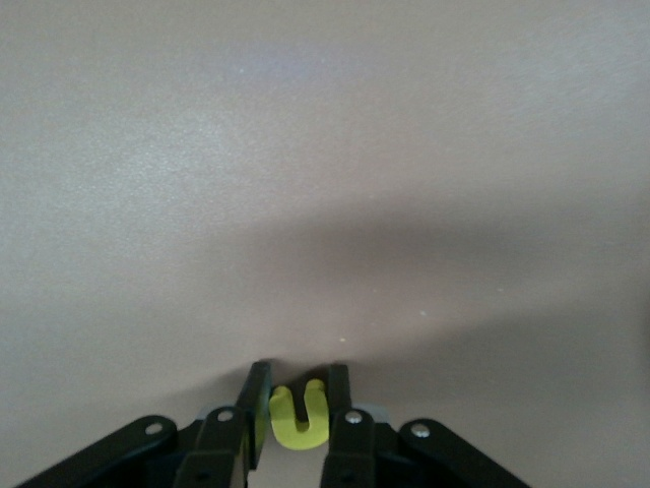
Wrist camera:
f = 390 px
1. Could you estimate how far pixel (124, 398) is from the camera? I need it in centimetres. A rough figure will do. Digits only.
17
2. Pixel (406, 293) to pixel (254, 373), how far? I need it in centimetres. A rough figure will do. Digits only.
7
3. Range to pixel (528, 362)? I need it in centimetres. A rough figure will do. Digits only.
16
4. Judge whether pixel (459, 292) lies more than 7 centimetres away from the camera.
yep
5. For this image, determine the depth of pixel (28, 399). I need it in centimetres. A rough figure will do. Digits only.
17
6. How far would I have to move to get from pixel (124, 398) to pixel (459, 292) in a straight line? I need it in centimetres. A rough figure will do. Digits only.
15
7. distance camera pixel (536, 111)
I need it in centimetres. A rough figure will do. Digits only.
15
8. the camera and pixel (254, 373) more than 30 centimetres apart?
nope
